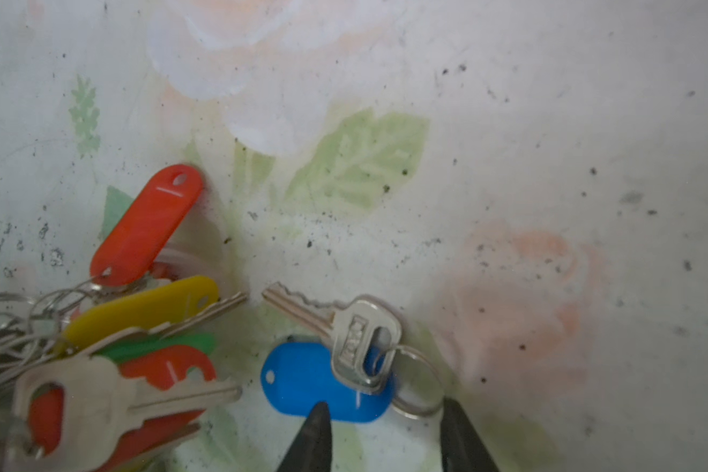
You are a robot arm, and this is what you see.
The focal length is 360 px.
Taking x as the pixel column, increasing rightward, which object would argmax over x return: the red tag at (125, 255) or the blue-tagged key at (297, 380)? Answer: the blue-tagged key
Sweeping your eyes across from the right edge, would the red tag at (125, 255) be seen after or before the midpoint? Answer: after
